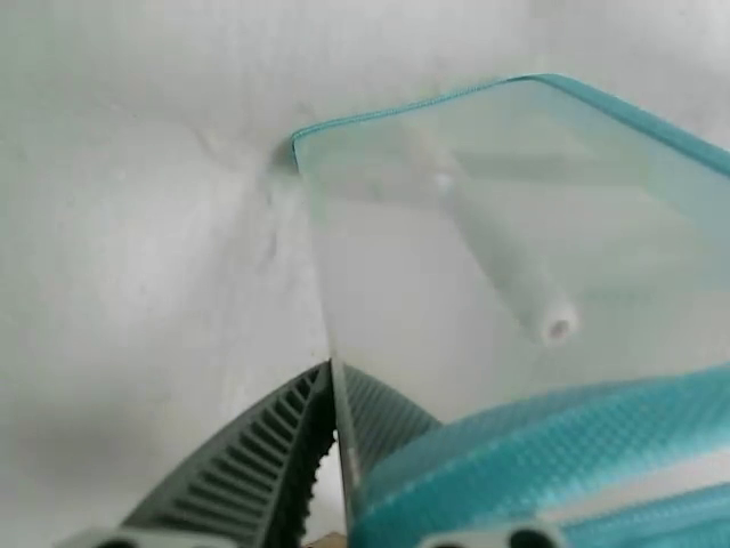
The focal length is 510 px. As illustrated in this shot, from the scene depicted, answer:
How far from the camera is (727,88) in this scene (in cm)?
23.5

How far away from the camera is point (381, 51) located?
0.769 feet

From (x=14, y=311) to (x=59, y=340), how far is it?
2.7 centimetres

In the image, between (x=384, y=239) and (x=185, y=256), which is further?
(x=185, y=256)

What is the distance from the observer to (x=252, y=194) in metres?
0.249

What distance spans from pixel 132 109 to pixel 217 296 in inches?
3.78

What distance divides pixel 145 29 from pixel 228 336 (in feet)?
0.487

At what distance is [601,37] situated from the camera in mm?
232

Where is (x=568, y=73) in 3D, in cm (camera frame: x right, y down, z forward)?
(9.3, -9.3, 23.6)

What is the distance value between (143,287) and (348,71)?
0.145 m

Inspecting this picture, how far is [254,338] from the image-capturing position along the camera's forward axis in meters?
0.264

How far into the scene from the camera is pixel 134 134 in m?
0.244

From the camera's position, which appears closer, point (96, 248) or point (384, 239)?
point (384, 239)

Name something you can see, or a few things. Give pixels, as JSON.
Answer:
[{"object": "white cylindrical stick", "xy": [502, 263]}]

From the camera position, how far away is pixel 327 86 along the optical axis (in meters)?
0.238

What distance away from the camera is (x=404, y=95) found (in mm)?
239

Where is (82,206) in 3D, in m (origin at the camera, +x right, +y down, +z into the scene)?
(-0.137, -0.034, 0.251)
